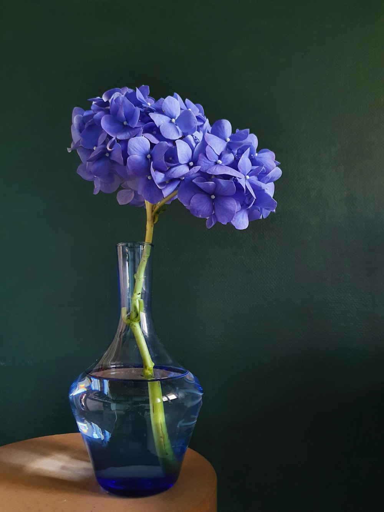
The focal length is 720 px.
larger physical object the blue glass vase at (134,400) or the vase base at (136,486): the blue glass vase
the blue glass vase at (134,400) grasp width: 10.7cm
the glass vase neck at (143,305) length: 11.5cm
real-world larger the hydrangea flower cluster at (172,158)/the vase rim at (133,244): the hydrangea flower cluster
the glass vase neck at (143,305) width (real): 2.8cm
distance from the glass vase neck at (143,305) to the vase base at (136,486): 15.0cm
